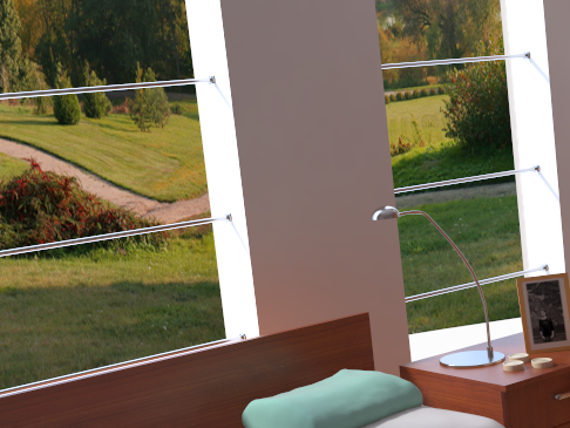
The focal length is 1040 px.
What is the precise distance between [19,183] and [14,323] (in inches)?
24.3

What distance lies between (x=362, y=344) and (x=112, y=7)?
2.63 metres

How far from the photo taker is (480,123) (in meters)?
5.32

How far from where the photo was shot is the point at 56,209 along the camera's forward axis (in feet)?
15.3

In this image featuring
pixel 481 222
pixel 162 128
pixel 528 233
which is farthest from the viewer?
pixel 481 222

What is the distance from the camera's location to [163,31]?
4860 millimetres

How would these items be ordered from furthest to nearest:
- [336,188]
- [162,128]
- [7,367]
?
1. [162,128]
2. [7,367]
3. [336,188]

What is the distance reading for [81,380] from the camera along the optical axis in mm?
2266

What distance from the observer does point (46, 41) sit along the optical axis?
463 centimetres

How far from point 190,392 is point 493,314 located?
325 cm

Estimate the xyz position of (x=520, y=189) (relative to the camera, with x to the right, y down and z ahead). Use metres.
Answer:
(0.80, -0.08, 3.57)

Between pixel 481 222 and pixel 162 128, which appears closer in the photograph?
pixel 162 128

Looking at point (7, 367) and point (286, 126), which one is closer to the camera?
point (286, 126)

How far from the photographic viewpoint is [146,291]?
4.85 metres

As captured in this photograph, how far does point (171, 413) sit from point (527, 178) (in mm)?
1686

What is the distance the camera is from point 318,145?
291 centimetres

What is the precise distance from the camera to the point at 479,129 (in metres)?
5.32

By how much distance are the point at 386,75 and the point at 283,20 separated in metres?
2.42

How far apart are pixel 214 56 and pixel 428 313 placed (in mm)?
2835

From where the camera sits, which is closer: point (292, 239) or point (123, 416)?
point (123, 416)

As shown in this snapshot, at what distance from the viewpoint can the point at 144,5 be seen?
15.8 feet

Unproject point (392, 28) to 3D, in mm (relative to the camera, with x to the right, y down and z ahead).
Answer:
(531, -916, 5205)

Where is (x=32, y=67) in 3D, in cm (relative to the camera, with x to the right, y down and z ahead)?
(-111, -64, 460)
